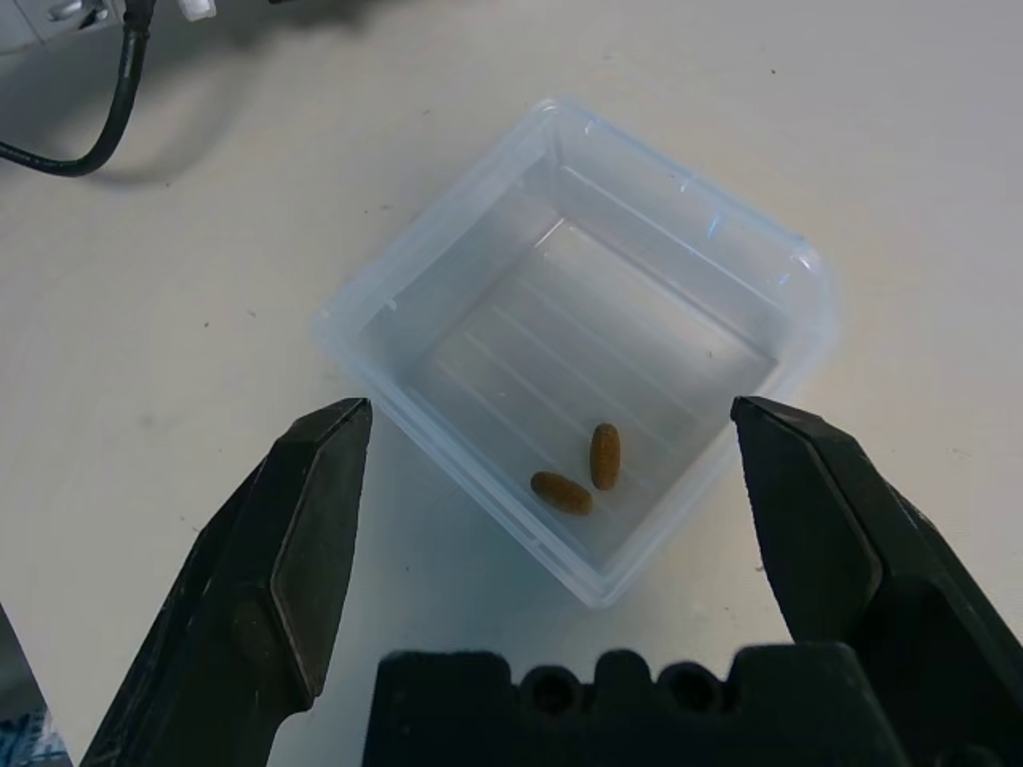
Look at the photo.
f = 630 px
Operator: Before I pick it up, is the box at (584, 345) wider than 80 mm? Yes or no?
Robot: yes
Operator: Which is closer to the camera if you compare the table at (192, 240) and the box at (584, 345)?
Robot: the box
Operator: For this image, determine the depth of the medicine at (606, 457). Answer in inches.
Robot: about 6.9 in
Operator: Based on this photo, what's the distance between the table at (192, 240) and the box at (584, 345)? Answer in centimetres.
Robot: about 15.5 cm
